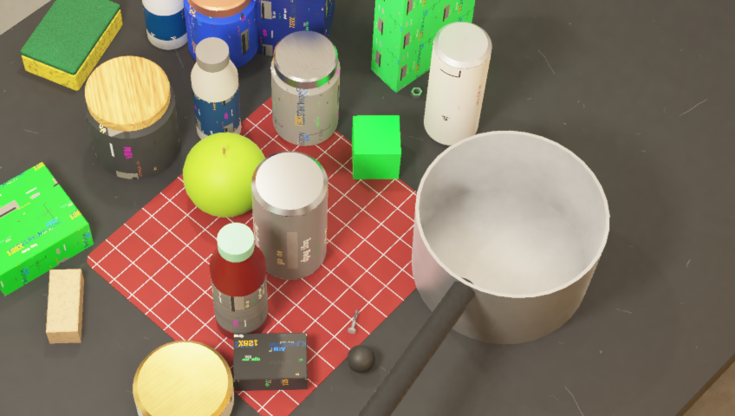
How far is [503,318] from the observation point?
4.227 feet

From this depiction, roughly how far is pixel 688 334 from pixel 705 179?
0.171m

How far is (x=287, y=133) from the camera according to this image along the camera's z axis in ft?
4.656

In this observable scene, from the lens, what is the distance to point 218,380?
1.268 metres

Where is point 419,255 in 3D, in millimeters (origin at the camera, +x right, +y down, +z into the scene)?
(46, 42, 1306)

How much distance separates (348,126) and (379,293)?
186 mm

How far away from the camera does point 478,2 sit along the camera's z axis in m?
1.538

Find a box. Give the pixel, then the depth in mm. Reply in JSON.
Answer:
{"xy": [269, 361], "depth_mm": 1290}

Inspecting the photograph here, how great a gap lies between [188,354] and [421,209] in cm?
24.8

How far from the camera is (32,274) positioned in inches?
52.88

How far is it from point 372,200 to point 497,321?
0.620 ft

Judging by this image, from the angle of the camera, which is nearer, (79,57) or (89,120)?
(89,120)

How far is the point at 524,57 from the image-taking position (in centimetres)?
150.3

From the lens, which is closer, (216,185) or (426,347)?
(426,347)

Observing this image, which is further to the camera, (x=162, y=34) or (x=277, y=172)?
(x=162, y=34)

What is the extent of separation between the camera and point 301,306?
53.02 inches

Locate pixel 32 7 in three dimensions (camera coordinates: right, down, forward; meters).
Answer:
(-0.535, -0.321, 2.373)

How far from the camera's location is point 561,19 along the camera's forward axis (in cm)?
153.0

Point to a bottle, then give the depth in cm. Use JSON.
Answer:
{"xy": [215, 89], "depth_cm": 135.6}
